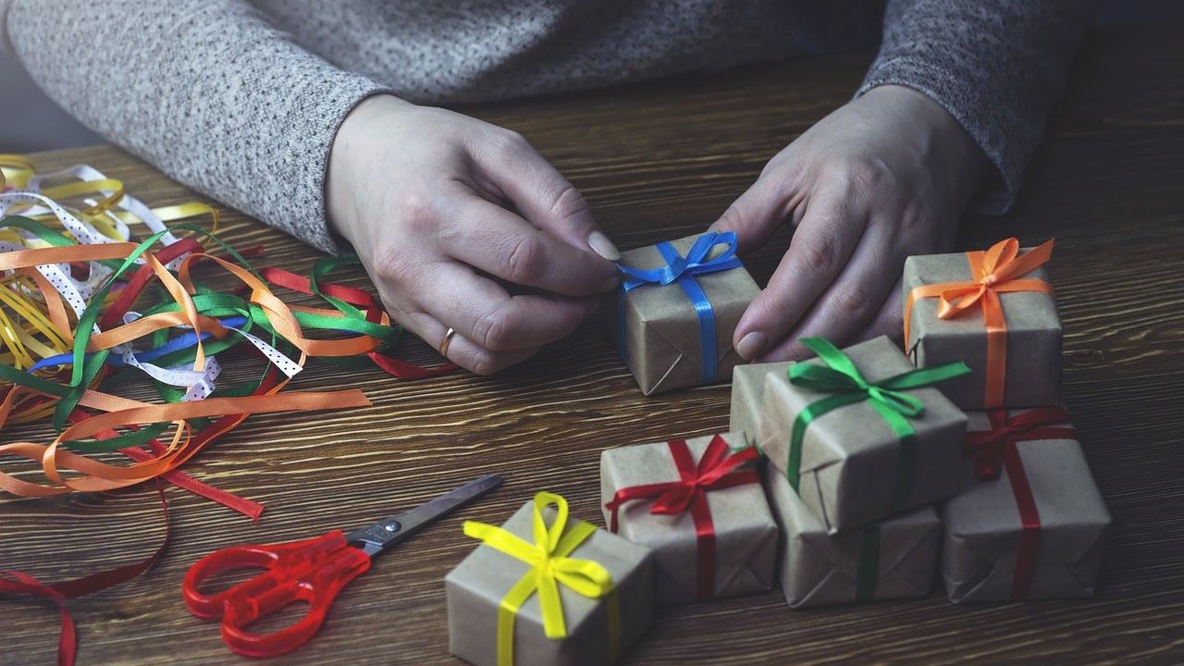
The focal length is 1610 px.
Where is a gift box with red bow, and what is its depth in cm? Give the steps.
Pixel: (1024, 512)
Edges: (1015, 599), (1034, 410)
Span in the image = sqrt((1034 - 1015)^2 + (599 - 410)^2) = 190 px
Real span: about 6.5 cm
Distance from the camera = focal length * real span / span in the image = 1610 * 6.5 / 190 = 55.1 cm
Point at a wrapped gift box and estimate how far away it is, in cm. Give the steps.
Pixel: (574, 607)
Edges: (449, 602), (652, 588)
Span in the image = sqrt((652 - 449)^2 + (602 - 588)^2) = 203 px
Real span: about 6.7 cm
Distance from the camera = focal length * real span / span in the image = 1610 * 6.7 / 203 = 53.1 cm
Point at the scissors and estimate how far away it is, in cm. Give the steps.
Pixel: (304, 573)
Edges: (198, 616), (501, 481)
Span in the image = sqrt((501 - 198)^2 + (616 - 481)^2) = 332 px
Real span: about 11.6 cm
Distance from the camera = focal length * real span / span in the image = 1610 * 11.6 / 332 = 56.3 cm
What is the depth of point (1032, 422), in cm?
57.0
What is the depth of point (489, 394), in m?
0.66
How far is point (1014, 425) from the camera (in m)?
0.57
